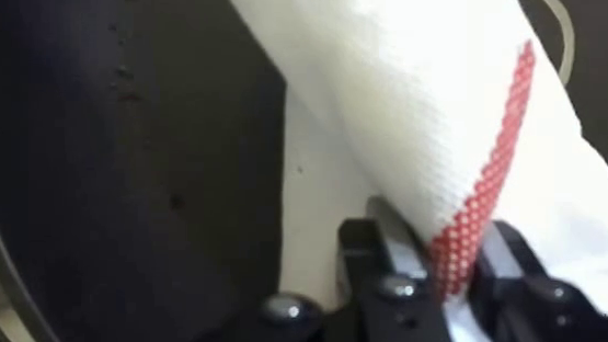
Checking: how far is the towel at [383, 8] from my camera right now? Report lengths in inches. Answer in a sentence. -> The towel at [383, 8] is at a depth of 5.6in.
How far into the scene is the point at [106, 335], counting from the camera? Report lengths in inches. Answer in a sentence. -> The depth at the point at [106, 335] is 9.9in.
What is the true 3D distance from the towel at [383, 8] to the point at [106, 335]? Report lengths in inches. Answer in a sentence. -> The towel at [383, 8] and the point at [106, 335] are 6.1in apart.
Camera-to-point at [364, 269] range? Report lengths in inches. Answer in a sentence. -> In camera coordinates, the point at [364, 269] has a depth of 5.9in.
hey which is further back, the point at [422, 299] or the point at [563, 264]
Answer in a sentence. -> Between the point at [422, 299] and the point at [563, 264], the one lying at greater depth is the point at [563, 264].
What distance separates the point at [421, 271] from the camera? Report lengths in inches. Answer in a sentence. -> In camera coordinates, the point at [421, 271] has a depth of 5.4in.
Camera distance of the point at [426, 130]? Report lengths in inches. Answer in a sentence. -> The range from the camera to the point at [426, 130] is 5.6in.
